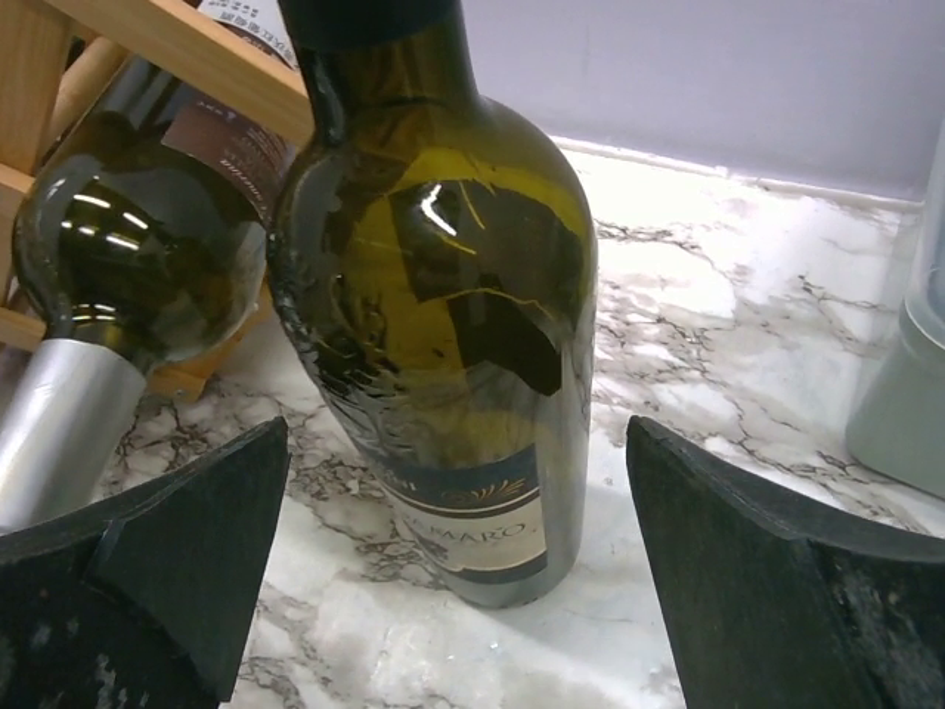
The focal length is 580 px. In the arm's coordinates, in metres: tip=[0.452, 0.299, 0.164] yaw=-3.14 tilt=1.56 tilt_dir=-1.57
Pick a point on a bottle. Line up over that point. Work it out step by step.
Bottle: pixel (431, 247)
Going straight down, the gripper lands at: (454, 434)
Error right in the image ≈ 0.005 m, ignoring height (the point only appears left of the landing spot because of the viewpoint)
Error up in the image ≈ 0.000 m
Image right, in the arm's axes = (cos(yaw), sin(yaw)) = (cos(-3.14), sin(-3.14)) = (-1.000, -0.002)
Image up, in the arm's axes = (-sin(yaw), cos(yaw)) = (0.002, -1.000)
Move = error right · image right + error up · image up = 0.005 · (-1.000, -0.002) + 0.000 · (0.002, -1.000) = (-0.005, 0.000) m
New position = tip + move = (0.452, 0.299) + (-0.005, 0.000) = (0.447, 0.299) m
Distance to move = √((-0.005)² + 0.000²) = 0.005 m
Lined up to begin with (within 0.02 m)? 0.005 < 0.02, so yes
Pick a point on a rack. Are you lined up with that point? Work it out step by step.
Rack: pixel (158, 30)
Going straight down, the gripper lands at: (454, 434)
Error right in the image ≈ -0.080 m
Error up in the image ≈ 0.102 m
Image right, in the arm's axes = (cos(yaw), sin(yaw)) = (cos(-3.14), sin(-3.14)) = (-1.000, -0.002)
Image up, in the arm's axes = (-sin(yaw), cos(yaw)) = (0.002, -1.000)
Move = error right · image right + error up · image up = -0.080 · (-1.000, -0.002) + 0.102 · (0.002, -1.000) = (0.080, -0.102) m
New position = tip + move = (0.452, 0.299) + (0.080, -0.102) = (0.532, 0.197) m
Distance to move = √(0.080² + (-0.102)²) = 0.130 m
Lined up (within 0.02 m)? 0.130 ≥ 0.02, so no
